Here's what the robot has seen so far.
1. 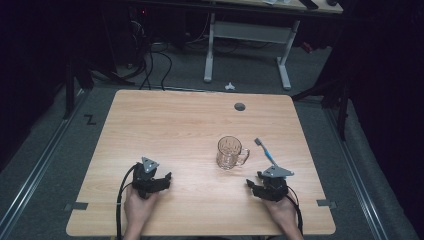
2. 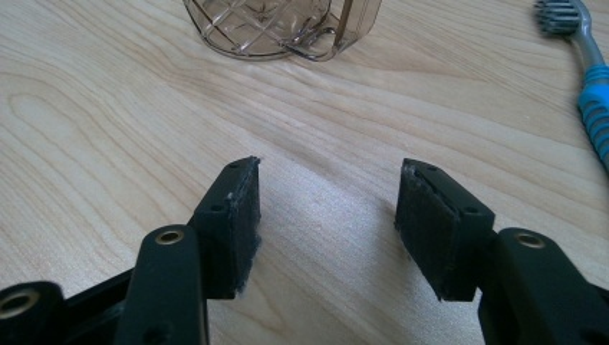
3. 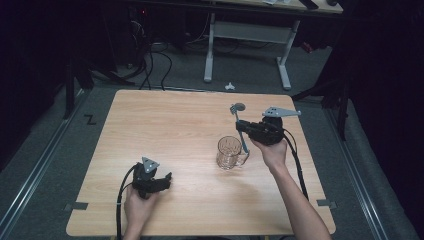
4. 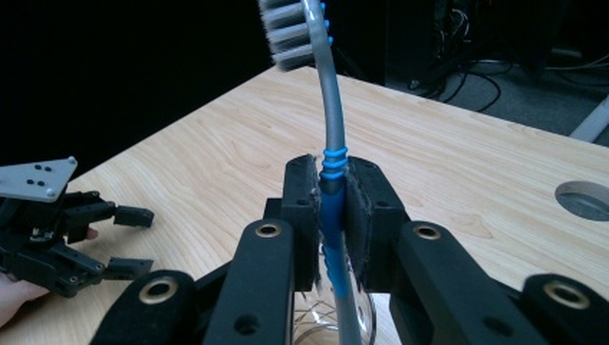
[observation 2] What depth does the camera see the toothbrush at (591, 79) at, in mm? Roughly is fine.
133

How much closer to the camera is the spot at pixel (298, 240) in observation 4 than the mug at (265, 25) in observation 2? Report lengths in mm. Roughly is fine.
53

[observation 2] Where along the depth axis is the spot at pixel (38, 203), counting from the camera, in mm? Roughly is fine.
111

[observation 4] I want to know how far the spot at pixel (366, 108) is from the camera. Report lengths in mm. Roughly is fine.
468

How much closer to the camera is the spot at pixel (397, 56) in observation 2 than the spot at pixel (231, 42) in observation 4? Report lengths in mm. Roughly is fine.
590

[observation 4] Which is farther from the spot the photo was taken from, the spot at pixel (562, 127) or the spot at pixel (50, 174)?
spot at pixel (562, 127)

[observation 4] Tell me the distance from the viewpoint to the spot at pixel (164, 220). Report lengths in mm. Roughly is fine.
378

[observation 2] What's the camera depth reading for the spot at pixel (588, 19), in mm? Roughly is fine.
148

